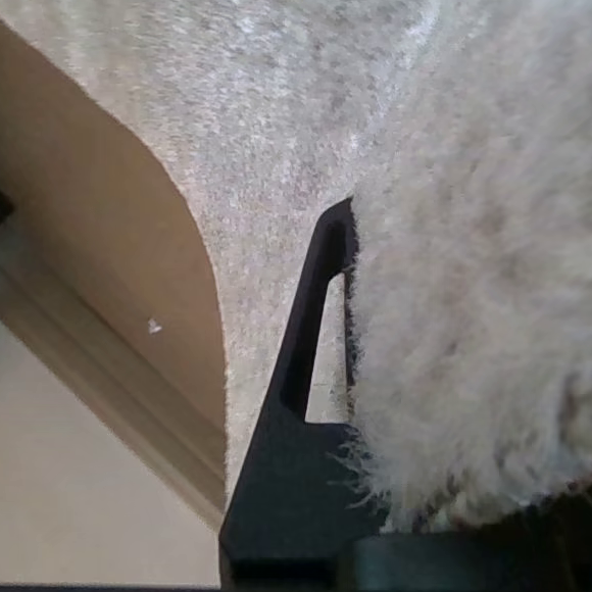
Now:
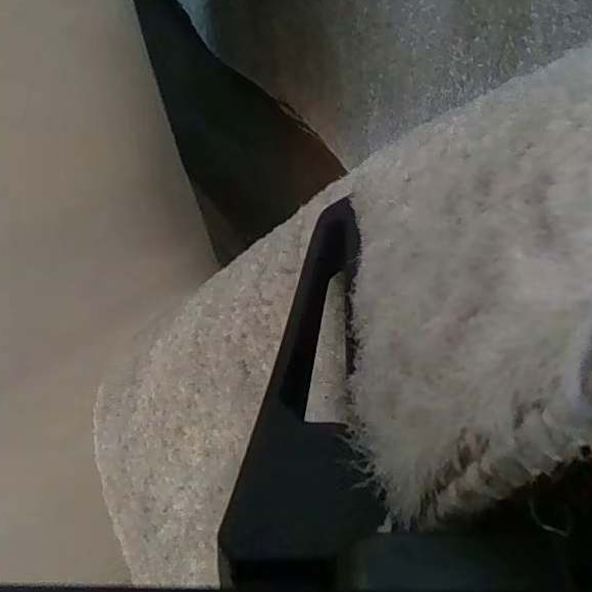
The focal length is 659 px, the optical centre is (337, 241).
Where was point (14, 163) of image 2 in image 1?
out of view
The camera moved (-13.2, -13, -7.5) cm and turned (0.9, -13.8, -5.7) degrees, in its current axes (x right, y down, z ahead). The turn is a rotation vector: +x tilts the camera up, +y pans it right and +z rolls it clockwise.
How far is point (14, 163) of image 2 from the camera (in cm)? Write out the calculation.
In image 1: out of view, so can't triangulate
Depth by eye ≈ 22.7 cm
